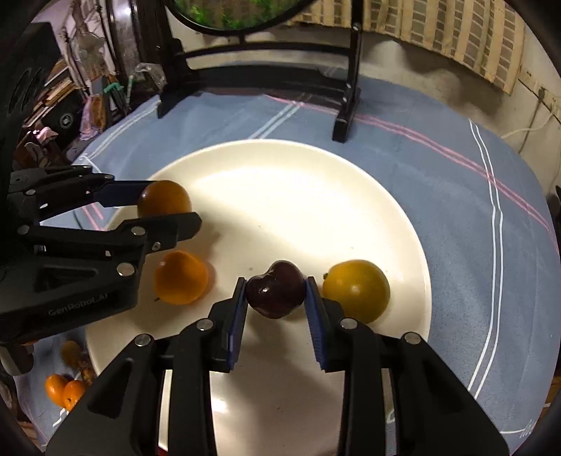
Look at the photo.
The dark plum less wide than 5.3 centimetres? Answer yes or no.
yes
Quick check: how far is the dark plum seen at (275, 289) from the yellow fruit seen at (356, 295)? Round it. Reply in plain English.
Estimated: 4 centimetres.
depth from camera for the yellow fruit
Round it. Reply in plain English.
Roughly 10 centimetres from the viewpoint.
Depth to the dark plum, please. Round it. Reply in plain English.
Approximately 10 centimetres.
